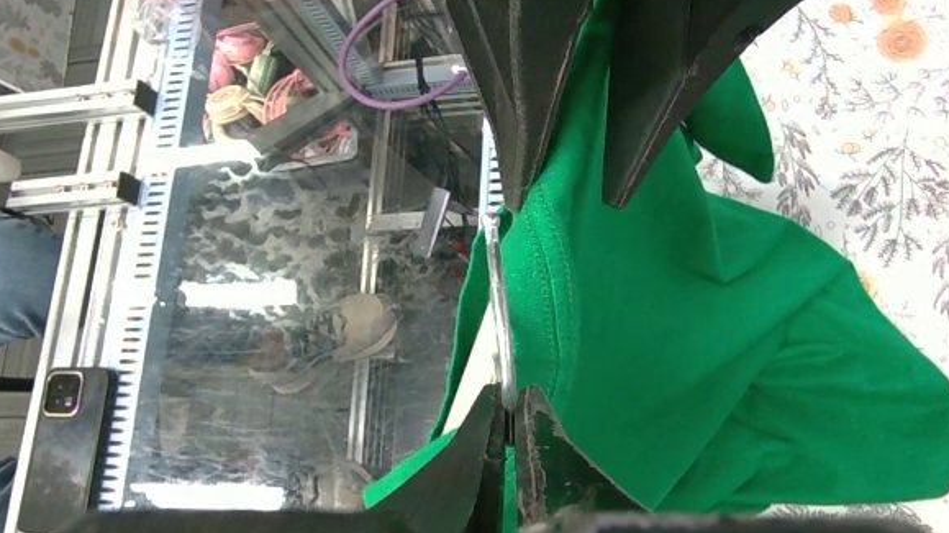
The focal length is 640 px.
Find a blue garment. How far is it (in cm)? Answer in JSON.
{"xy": [23, 250], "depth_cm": 69.7}
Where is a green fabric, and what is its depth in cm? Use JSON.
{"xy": [703, 345], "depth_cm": 41.7}
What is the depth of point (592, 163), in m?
0.226
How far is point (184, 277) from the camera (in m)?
0.645
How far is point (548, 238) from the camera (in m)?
0.205
